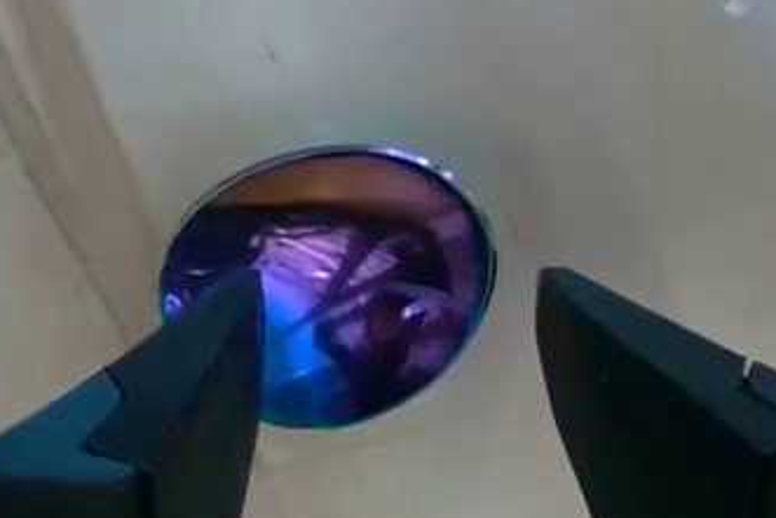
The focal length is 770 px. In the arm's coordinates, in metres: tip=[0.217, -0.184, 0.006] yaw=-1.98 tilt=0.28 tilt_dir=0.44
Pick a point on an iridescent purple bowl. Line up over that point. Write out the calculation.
Iridescent purple bowl: pixel (352, 221)
Where the gripper would land: (421, 296)
Error right in the image ≈ -0.010 m
Error up in the image ≈ 0.011 m
Image right, in the arm's axes = (cos(yaw), sin(yaw)) = (cos(-1.98), sin(-1.98)) = (-0.398, -0.917)
Image up, in the arm's axes = (-sin(yaw), cos(yaw)) = (0.917, -0.398)
Move = error right × image right + error up × image up = -0.010 × (-0.398, -0.917) + 0.011 × (0.917, -0.398) = (0.014, 0.005) m
Goal = tip + move = (0.217, -0.184) + (0.014, 0.005) = (0.231, -0.179) m
Length of the move = √(0.014² + 0.005²) = 0.015 m
Lined up already (within 0.02 m)? 0.015 < 0.02, so yes
